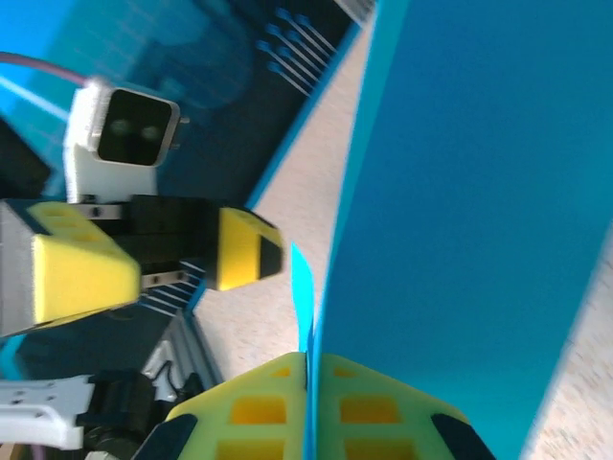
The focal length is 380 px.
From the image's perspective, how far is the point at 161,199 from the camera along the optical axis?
0.236 metres

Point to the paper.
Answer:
[460,211]

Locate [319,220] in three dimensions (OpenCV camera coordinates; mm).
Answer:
(16, -18, 522)

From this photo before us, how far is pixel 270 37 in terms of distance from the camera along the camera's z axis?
2.398 ft

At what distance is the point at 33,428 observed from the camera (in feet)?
1.222

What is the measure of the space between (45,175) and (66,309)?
15.2cm

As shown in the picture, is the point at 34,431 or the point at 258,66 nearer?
the point at 34,431

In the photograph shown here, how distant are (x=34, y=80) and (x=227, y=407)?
714mm

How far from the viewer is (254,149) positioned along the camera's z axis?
771mm

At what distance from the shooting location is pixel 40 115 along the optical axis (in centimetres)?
59.6

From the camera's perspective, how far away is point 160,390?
0.646 metres

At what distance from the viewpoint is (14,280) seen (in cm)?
14.9

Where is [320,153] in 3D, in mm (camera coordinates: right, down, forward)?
(20, -131, 615)

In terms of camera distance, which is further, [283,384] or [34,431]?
[34,431]

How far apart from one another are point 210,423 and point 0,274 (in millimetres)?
150

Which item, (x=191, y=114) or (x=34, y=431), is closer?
(x=34, y=431)

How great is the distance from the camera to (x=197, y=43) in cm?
67.7

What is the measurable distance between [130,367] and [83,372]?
3.32 inches
